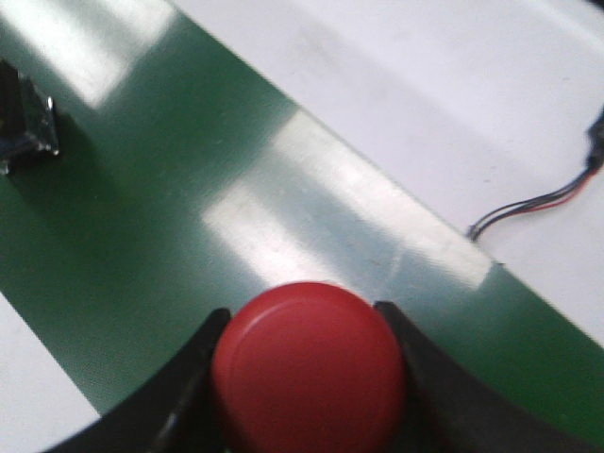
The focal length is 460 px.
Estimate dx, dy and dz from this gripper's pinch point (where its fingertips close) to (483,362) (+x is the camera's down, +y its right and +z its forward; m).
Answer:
(0.021, 0.063, 0.051)

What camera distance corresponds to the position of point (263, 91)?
0.694 ft

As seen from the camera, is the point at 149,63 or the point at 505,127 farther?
the point at 505,127

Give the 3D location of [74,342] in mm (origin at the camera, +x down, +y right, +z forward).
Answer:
(52, -92, 191)

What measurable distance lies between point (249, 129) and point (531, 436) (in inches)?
6.62

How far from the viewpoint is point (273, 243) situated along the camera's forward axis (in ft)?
0.624

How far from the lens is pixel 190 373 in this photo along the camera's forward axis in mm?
84

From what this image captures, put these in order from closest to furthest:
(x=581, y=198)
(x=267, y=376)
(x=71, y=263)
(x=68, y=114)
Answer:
(x=267, y=376) < (x=71, y=263) < (x=68, y=114) < (x=581, y=198)

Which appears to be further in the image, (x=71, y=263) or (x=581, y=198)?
(x=581, y=198)

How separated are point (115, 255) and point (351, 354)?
0.144 meters

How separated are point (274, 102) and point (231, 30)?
0.128m

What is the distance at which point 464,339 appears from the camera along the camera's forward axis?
17.1cm

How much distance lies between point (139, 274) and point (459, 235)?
0.428 ft

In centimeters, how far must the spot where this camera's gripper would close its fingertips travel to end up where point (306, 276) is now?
6.9

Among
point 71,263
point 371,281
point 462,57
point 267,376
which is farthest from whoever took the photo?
point 462,57

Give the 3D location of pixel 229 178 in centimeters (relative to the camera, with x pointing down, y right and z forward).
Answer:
(-1.6, -3.0, 20.1)

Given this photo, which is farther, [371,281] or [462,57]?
[462,57]

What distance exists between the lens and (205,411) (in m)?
0.085

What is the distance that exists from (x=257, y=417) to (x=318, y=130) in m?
0.140

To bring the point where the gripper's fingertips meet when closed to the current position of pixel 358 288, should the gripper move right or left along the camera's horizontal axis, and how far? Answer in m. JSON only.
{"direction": "right", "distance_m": 0.020}

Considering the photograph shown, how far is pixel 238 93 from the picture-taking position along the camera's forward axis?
0.213 m

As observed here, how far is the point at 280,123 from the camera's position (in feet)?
0.672

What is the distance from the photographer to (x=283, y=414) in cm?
8.1

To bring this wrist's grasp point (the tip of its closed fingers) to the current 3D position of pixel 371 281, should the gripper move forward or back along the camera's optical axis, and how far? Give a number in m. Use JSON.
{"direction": "forward", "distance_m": 0.064}

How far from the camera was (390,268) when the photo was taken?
181mm

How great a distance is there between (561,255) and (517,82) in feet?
0.338

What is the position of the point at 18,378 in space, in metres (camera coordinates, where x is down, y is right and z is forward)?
(0.092, -0.158, 0.263)
